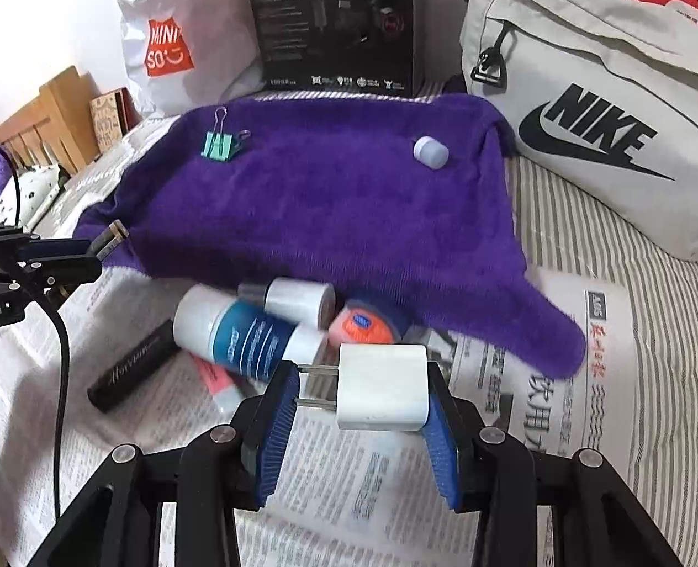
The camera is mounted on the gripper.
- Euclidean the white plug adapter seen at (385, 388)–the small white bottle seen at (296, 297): 3.5in.
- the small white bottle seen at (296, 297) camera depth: 6.9in.
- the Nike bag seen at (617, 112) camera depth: 7.0in.
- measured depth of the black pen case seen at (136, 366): 6.9in.
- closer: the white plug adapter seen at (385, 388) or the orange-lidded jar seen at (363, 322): The white plug adapter.
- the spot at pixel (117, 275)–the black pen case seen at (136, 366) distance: 4.3in.
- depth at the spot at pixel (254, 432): 2.9in.
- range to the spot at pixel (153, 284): 9.0in.
